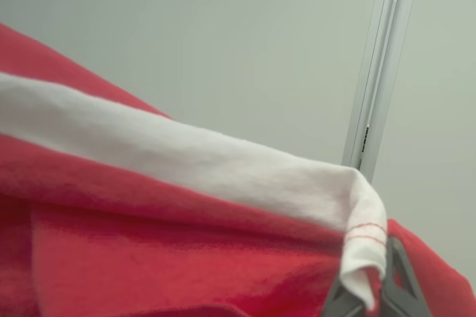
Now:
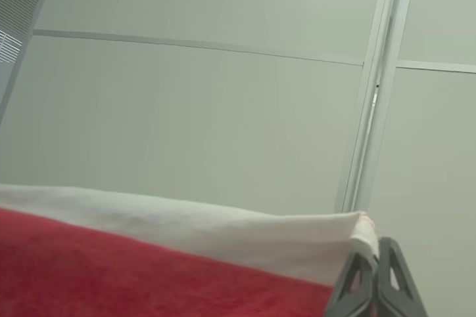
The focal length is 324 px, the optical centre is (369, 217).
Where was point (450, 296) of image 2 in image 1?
[473, 172]
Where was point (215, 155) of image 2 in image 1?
[230, 19]
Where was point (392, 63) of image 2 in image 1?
out of view
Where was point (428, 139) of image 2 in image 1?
[465, 1]
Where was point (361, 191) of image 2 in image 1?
[388, 61]
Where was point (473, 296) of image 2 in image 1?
out of view
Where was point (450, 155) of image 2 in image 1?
out of view
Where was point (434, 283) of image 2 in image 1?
[458, 159]
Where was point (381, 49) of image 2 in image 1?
out of view
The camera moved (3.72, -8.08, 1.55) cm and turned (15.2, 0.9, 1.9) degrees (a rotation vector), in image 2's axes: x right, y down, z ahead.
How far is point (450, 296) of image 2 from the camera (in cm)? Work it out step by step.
Match in image 1: (473, 172)
Lens distortion: small
Without the rotation = (473, 172) rotated by (-15.2, -0.9, -1.9) degrees = (467, 255)
Shift in y = 255 - 296 = -41 px
Pixels from centre = 255 - 217 = 38 px
Depth = (focal length * move down - pixels from centre * move ahead) / shift = (324 * (-8.08) - 38 * 1.55) / (-41) = (-2617.92 - 58.9) / (-41) = -2676.82 / (-41) = 65.3 cm
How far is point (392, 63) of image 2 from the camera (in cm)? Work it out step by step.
Match in image 1: out of view, so can't triangulate
Estimated depth ≈ 75.3 cm
